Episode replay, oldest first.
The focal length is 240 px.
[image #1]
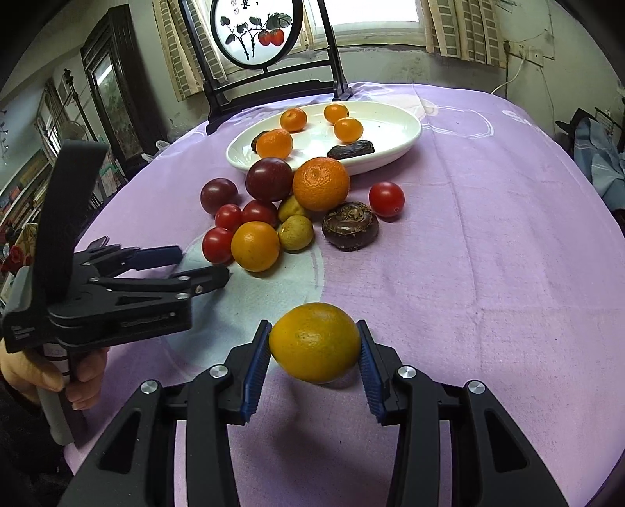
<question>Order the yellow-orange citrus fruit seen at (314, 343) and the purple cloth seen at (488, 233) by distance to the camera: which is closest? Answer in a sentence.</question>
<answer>In the depth comparison of the yellow-orange citrus fruit seen at (314, 343) and the purple cloth seen at (488, 233), the closer one is the yellow-orange citrus fruit.</answer>
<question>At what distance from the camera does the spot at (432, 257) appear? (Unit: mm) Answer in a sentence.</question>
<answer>The distance between the lens and the spot at (432, 257) is 156mm.</answer>
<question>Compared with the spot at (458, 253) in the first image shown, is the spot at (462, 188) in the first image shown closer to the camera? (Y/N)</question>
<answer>N</answer>
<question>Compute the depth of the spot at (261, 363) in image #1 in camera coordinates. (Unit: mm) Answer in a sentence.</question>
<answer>Judging by eye, the spot at (261, 363) in image #1 is 90mm from the camera.</answer>
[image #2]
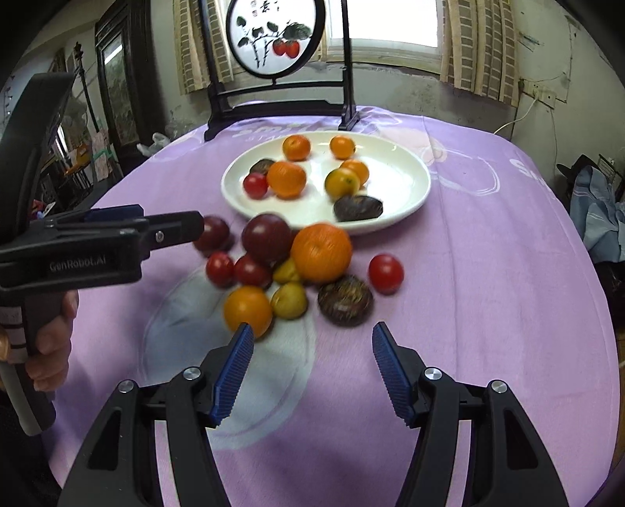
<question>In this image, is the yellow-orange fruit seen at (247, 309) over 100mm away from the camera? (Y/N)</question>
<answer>Y</answer>
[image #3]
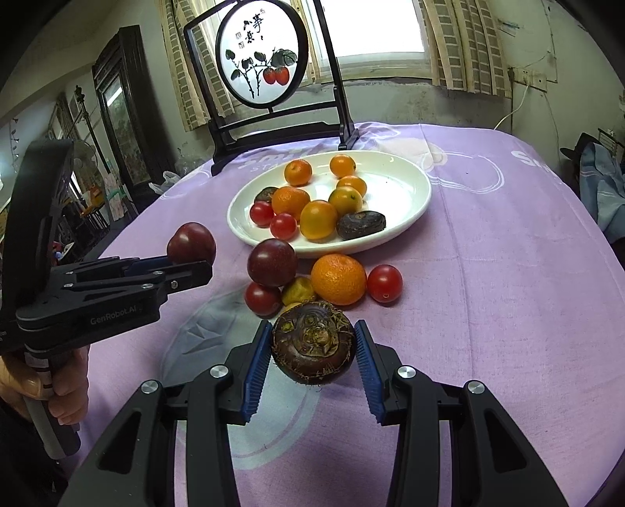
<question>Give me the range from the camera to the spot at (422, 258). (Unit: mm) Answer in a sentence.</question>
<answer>The z-distance from the camera to the spot at (422, 258) is 210mm.</answer>
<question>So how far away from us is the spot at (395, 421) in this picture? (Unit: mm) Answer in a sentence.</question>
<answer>The distance from the camera to the spot at (395, 421) comes out to 63mm.</answer>
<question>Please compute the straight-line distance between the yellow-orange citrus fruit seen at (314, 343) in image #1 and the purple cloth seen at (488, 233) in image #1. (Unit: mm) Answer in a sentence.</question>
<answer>distance from the yellow-orange citrus fruit seen at (314, 343) in image #1 to the purple cloth seen at (488, 233) in image #1 is roughly 163mm</answer>
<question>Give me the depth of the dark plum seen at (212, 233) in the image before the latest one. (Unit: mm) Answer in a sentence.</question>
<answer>The dark plum seen at (212, 233) in the image before the latest one lies at roughly 211mm from the camera.</answer>
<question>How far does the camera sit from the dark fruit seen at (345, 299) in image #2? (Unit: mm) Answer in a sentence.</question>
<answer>In camera coordinates, the dark fruit seen at (345, 299) in image #2 has a depth of 165mm.</answer>
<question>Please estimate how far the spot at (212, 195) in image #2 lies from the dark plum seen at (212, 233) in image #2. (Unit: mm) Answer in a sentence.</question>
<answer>The straight-line distance between the spot at (212, 195) in image #2 and the dark plum seen at (212, 233) in image #2 is 128mm.</answer>
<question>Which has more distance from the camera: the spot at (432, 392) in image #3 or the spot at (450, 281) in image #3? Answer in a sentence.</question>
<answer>For the spot at (450, 281) in image #3 versus the spot at (432, 392) in image #3, the deeper object is the spot at (450, 281) in image #3.</answer>
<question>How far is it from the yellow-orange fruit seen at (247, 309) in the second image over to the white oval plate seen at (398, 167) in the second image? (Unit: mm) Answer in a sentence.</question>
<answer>The distance separating the yellow-orange fruit seen at (247, 309) in the second image and the white oval plate seen at (398, 167) in the second image is roughly 276mm.</answer>
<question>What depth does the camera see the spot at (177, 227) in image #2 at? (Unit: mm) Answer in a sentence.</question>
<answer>The spot at (177, 227) in image #2 lies at roughly 110mm from the camera.</answer>
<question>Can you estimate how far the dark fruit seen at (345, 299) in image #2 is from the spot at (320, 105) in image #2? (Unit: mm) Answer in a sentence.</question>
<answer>The spot at (320, 105) in image #2 and the dark fruit seen at (345, 299) in image #2 are 460mm apart.</answer>
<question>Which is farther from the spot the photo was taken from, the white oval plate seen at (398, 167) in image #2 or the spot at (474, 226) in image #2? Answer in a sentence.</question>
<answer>Of the white oval plate seen at (398, 167) in image #2 and the spot at (474, 226) in image #2, the more remote from the camera is the white oval plate seen at (398, 167) in image #2.</answer>
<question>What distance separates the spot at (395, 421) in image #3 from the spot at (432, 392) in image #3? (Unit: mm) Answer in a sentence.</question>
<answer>The spot at (395, 421) in image #3 and the spot at (432, 392) in image #3 are 15mm apart.</answer>
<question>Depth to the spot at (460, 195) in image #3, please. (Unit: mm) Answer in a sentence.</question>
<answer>The depth of the spot at (460, 195) in image #3 is 259mm.</answer>
